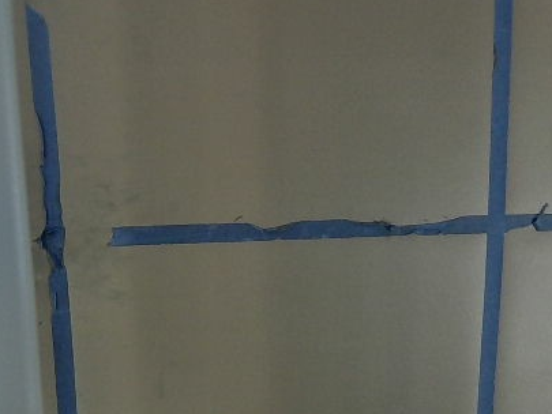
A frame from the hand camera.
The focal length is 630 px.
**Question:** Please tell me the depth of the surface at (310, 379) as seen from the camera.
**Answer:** 35.1 centimetres

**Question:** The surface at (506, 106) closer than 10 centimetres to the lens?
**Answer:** no

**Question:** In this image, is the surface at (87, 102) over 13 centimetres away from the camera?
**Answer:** yes

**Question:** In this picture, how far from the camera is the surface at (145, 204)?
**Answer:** 32.8 centimetres

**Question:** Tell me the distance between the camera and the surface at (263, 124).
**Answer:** 33.2 centimetres

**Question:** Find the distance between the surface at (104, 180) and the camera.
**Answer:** 32.4 centimetres

